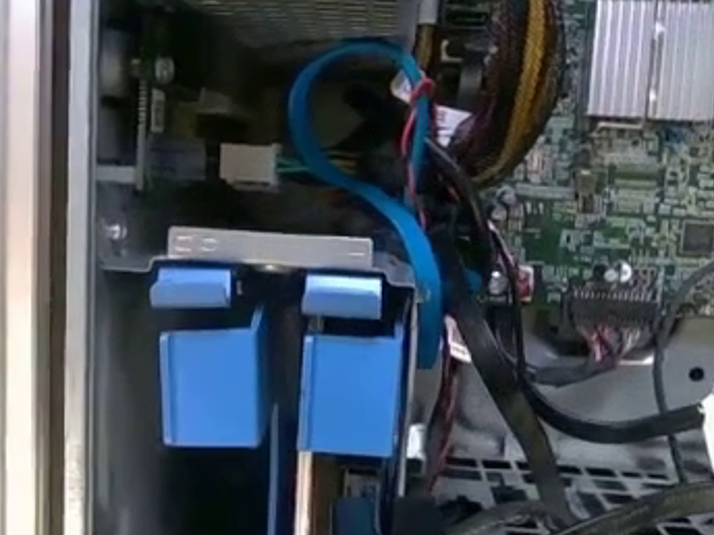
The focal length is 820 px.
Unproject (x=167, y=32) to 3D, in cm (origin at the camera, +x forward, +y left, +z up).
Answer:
(18.8, 4.4, 5.4)

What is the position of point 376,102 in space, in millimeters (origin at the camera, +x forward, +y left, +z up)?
(242, -6, 48)

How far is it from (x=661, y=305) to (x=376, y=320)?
0.558 ft

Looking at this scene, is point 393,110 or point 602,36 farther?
point 602,36

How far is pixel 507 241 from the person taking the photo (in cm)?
30.6

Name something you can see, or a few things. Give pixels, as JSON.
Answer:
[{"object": "blue cable", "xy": [299, 113]}]

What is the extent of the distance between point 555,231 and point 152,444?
0.16m

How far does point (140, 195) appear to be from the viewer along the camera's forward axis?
0.19m

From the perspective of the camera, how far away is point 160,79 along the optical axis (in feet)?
0.62

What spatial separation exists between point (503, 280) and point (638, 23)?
0.332 ft

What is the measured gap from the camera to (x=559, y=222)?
0.30m

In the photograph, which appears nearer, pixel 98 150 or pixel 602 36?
pixel 98 150

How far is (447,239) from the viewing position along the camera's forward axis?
230 millimetres

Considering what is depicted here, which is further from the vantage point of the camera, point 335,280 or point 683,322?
point 683,322

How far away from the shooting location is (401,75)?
0.22m

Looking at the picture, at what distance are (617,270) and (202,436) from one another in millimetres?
185

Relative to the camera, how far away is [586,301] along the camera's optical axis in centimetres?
30.4

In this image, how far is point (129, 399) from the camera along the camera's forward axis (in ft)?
0.67
